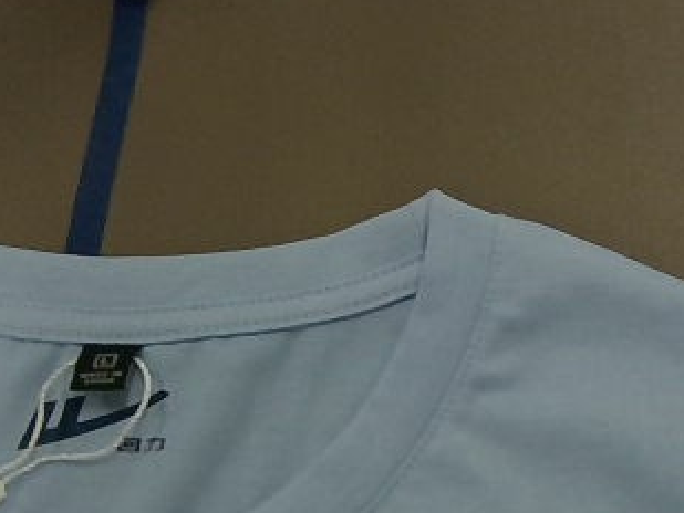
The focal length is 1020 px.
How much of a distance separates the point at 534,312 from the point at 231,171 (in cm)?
9.3

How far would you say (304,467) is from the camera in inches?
9.73

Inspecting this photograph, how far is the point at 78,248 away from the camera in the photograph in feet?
0.93

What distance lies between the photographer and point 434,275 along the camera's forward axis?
0.848 ft

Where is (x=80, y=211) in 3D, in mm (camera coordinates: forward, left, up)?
(289, 71, 12)

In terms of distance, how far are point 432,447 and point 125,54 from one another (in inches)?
5.87

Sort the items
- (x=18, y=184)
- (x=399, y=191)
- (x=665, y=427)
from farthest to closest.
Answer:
1. (x=18, y=184)
2. (x=399, y=191)
3. (x=665, y=427)

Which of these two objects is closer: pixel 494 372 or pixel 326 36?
pixel 494 372

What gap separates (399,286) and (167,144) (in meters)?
0.08

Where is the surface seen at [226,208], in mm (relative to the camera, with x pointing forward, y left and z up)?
(281, 31, 13)

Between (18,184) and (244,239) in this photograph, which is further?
(18,184)

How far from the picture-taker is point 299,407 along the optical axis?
25.3 centimetres

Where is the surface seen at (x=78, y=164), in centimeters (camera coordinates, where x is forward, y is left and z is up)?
(29.5, 7.3, 2.5)

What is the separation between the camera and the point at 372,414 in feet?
0.81

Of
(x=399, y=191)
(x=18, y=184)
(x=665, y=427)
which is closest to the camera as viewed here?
(x=665, y=427)

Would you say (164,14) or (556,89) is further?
(164,14)

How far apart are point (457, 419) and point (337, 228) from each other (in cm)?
6.2

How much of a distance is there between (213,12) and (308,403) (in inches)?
4.85

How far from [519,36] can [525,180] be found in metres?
0.04

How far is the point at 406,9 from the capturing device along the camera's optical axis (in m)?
0.30

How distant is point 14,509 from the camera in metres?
0.26

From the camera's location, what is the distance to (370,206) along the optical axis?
10.76 inches

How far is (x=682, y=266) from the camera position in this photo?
250 mm
